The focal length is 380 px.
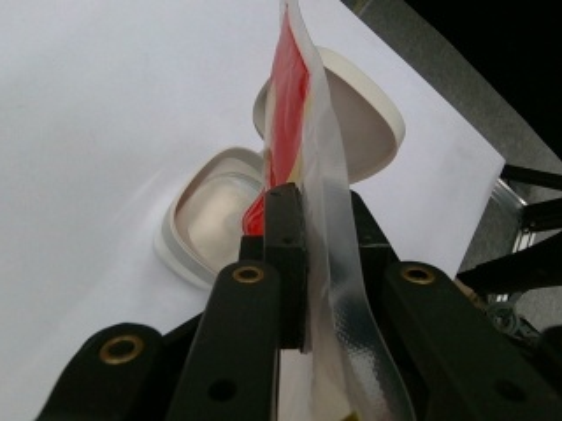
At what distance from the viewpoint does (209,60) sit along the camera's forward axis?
0.343 meters

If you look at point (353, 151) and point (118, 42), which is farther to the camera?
point (118, 42)

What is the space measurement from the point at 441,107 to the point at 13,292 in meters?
0.446

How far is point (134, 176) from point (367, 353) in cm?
26.8

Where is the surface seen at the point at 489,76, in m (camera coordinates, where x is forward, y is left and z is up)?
(1.262, -0.683, 0.441)

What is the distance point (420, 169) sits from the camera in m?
0.412

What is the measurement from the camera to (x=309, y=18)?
15.58 inches

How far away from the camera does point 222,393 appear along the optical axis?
53mm

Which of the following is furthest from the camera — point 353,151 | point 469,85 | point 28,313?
point 469,85

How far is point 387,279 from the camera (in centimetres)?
7.5

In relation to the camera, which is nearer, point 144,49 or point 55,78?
point 55,78

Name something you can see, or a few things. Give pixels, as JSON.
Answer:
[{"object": "pouch", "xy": [294, 97]}, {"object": "open container", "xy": [201, 214]}]

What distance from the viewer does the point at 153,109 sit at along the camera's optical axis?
0.314 meters

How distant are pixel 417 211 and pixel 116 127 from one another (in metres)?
0.297

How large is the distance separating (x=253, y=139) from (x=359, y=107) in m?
0.181

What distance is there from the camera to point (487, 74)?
1262 millimetres

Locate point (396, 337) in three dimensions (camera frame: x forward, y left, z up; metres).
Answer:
(0.074, -0.022, -0.025)

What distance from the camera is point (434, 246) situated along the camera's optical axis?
1.312 ft
